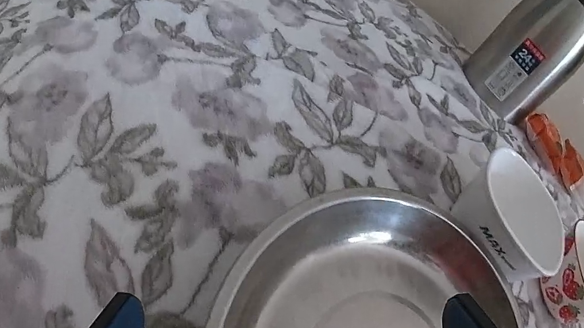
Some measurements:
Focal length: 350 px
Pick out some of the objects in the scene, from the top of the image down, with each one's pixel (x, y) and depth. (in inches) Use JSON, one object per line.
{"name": "orange snack packet", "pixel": [542, 135], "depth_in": 16.0}
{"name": "white plastic cup", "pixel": [507, 210], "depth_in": 11.9}

